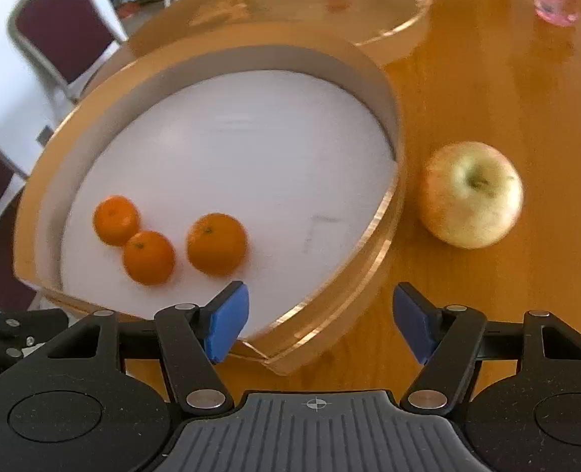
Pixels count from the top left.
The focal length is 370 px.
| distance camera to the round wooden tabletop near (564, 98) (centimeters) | 32.1 |
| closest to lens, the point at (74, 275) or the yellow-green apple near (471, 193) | yellow-green apple near (471, 193) |
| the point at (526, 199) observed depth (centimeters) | 27.8 |
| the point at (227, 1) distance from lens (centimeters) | 50.2 |
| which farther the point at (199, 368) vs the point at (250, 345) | point at (250, 345) |
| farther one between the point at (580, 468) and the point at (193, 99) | point at (193, 99) |
